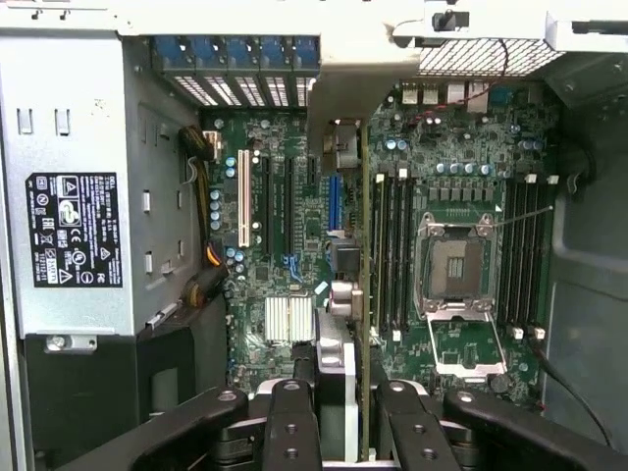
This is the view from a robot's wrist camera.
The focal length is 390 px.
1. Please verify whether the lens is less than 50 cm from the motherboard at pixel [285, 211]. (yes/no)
yes
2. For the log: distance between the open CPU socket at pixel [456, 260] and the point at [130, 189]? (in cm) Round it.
My estimate is 28 cm.
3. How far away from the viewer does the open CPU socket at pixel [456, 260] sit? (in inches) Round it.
That's 14 in.
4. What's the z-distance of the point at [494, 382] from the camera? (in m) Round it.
I'd estimate 0.37 m.
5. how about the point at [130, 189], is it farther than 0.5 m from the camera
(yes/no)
no
